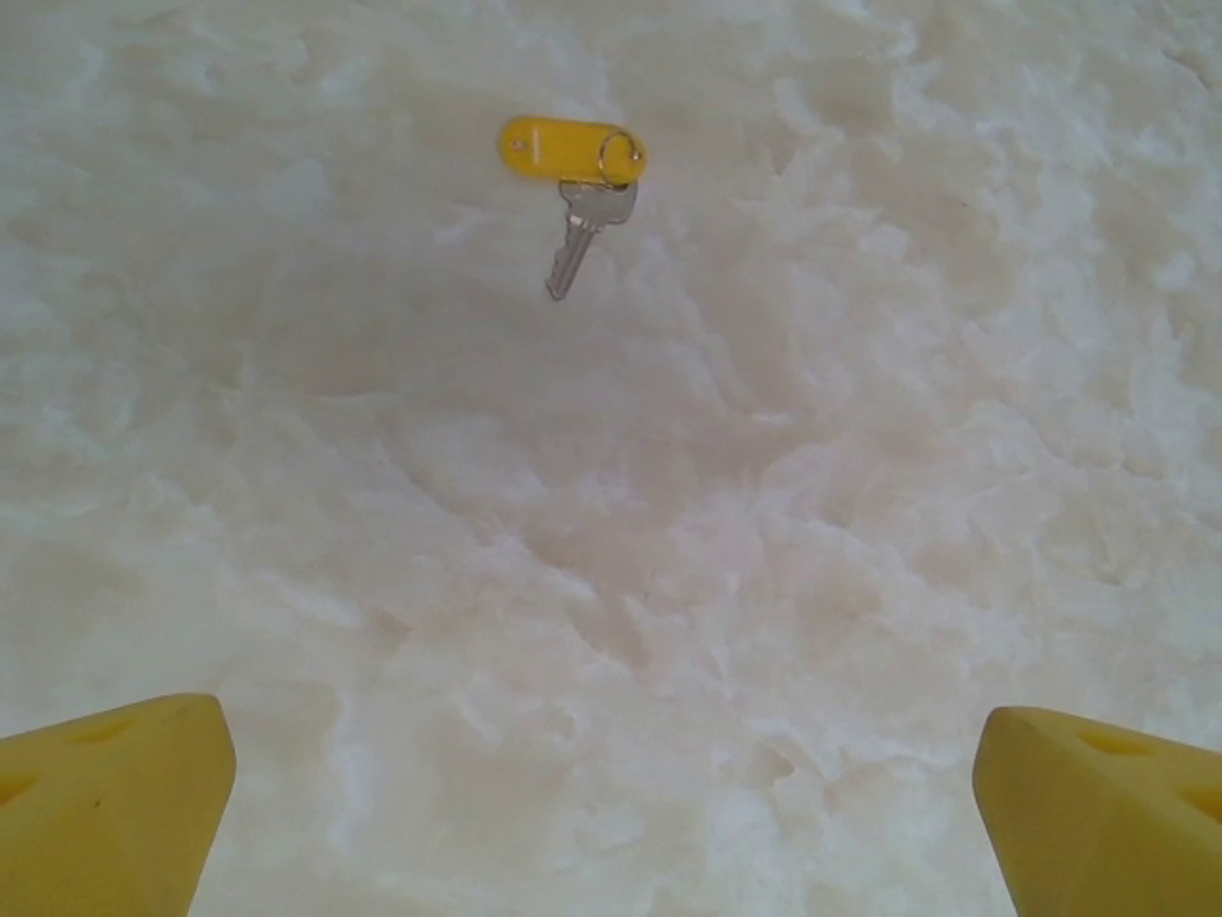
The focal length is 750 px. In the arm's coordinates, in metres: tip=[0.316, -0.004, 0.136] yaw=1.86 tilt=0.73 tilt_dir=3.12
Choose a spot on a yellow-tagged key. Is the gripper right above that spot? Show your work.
Yellow-tagged key: pixel (541, 148)
Spot straight below the gripper: (485, 686)
Gap right in the picture: about 0.011 m
Gap up in the picture: about 0.169 m
Picture right, in the arm's axes = (cos(yaw), sin(yaw)) = (cos(1.86), sin(1.86)) = (-0.285, 0.958)
Picture up, in the arm's axes = (-sin(yaw), cos(yaw)) = (-0.958, -0.285)
Move = gap right * picture right + gap up * picture up = 0.011 * (-0.285, 0.958) + 0.169 * (-0.958, -0.285) = (-0.165, -0.038) m
New position = tip + move = (0.316, -0.004) + (-0.165, -0.038) = (0.151, -0.042) m
Length of the move = sqrt((-0.165)^2 + (-0.038)^2) = 0.169 m
Lined up (within 0.02 m)? 0.169 >= 0.02, so no
